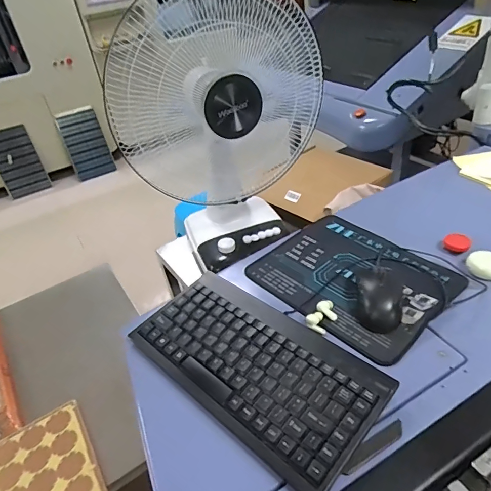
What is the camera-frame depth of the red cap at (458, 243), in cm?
64.0
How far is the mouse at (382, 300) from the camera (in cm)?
50.7
